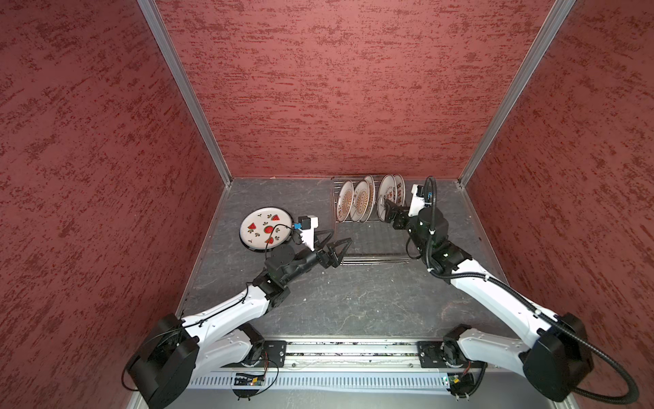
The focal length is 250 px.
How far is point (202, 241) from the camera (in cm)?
106.4
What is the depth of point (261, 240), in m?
0.981
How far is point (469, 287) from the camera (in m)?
0.535
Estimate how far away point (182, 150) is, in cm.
91.6
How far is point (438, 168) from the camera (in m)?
1.236
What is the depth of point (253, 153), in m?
1.160
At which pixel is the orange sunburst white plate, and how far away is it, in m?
(344, 203), 1.090 m
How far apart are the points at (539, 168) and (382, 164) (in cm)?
60.2
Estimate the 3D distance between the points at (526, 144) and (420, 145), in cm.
38.4
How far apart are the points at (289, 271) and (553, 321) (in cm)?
52.3
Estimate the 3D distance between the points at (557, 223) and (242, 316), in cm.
92.3
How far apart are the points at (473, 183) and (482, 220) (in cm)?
19.3
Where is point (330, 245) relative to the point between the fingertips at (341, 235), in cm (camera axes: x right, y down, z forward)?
-3.3, 1.5, -9.4
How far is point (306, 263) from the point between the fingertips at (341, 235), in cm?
13.9
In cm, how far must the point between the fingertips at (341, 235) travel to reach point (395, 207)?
17.6
